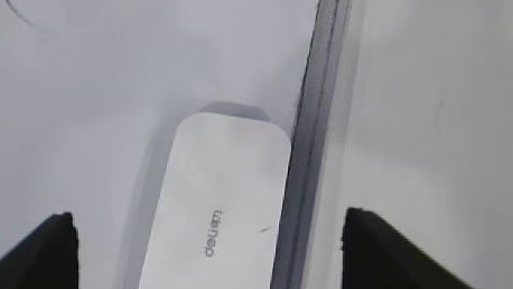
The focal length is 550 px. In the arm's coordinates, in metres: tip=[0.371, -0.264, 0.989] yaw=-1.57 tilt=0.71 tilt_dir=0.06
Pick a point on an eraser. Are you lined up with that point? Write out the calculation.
Eraser: pixel (210, 259)
Spot straight below the gripper: (216, 270)
Offset right in the image ≈ -0.003 m
Offset up in the image ≈ 0.005 m
Image right, in the arm's axes = (cos(yaw), sin(yaw)) = (cos(-1.57), sin(-1.57)) = (0.001, -1.000)
Image up, in the arm's axes = (-sin(yaw), cos(yaw)) = (1.000, 0.001)
Move = offset right · image right + offset up · image up = -0.003 · (0.001, -1.000) + 0.005 · (1.000, 0.001) = (0.005, 0.003) m
Goal = tip + move = (0.371, -0.264) + (0.005, 0.003) = (0.376, -0.261) m
Distance to move = √(0.005² + 0.003²) = 0.006 m
Lined up (within 0.02 m)? 0.006 < 0.02, so yes
